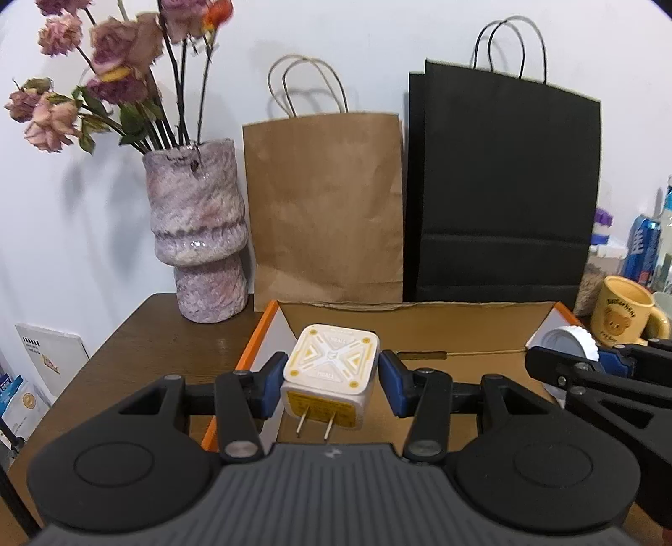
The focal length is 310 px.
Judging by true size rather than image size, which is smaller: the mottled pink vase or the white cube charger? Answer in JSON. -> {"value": "white cube charger"}
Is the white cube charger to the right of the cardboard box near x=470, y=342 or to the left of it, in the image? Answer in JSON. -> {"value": "left"}
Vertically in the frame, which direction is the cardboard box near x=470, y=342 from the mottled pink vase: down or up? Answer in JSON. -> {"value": "down"}
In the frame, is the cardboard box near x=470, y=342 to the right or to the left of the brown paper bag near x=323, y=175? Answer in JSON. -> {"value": "right"}
